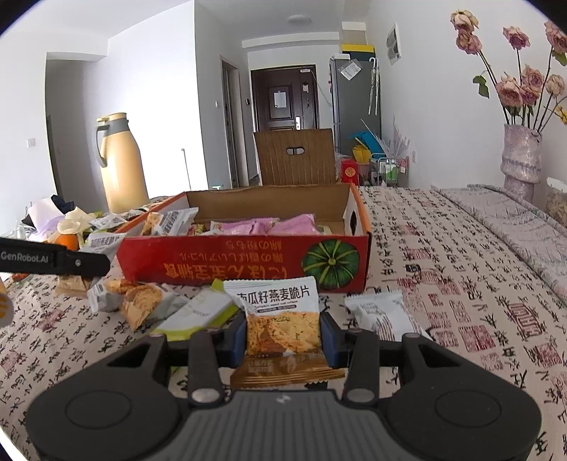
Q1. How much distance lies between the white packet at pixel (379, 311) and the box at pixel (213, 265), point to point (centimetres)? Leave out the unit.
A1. 18.3

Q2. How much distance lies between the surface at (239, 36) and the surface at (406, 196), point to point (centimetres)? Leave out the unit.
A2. 449.1

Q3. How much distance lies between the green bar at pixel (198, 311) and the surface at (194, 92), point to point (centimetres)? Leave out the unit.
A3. 293.9

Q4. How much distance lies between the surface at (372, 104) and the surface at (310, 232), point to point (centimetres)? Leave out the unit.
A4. 304.0

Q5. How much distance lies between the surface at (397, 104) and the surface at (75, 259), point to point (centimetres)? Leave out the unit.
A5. 252.7

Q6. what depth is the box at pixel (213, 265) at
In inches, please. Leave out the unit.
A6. 11.4

